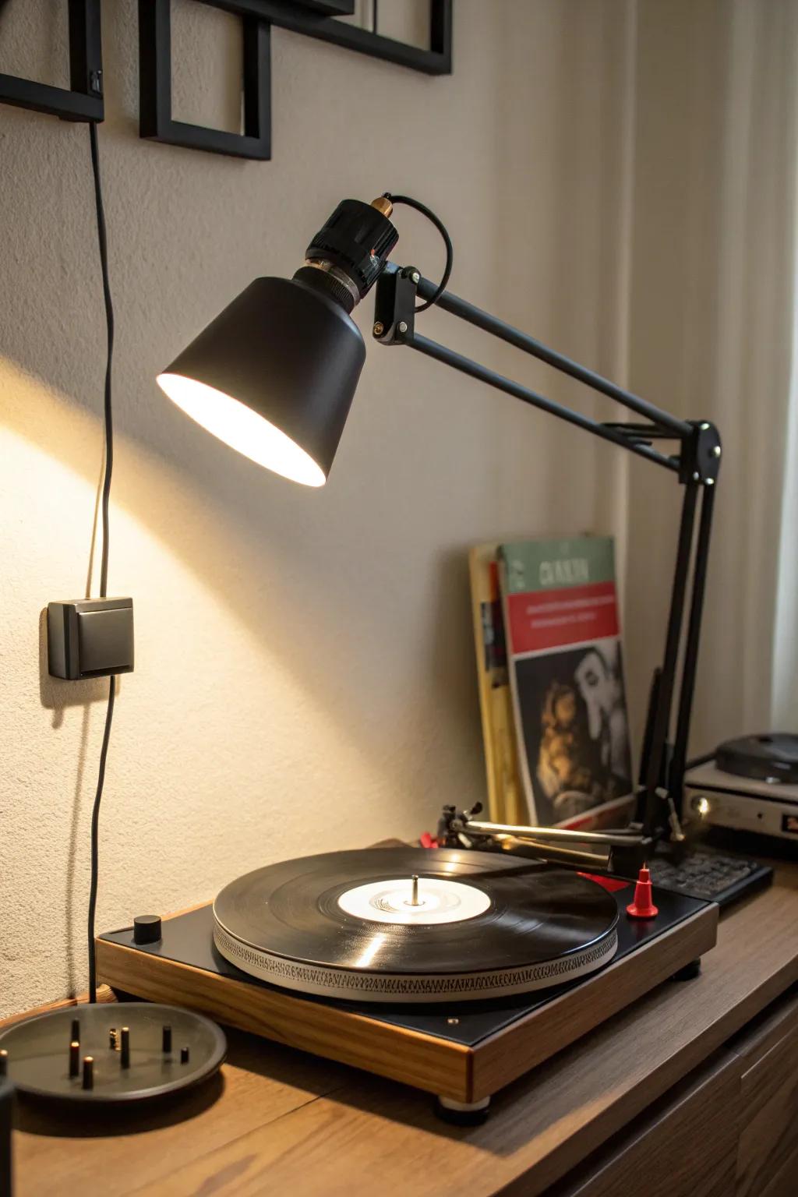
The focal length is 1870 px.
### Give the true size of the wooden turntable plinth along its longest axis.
~0.4 meters

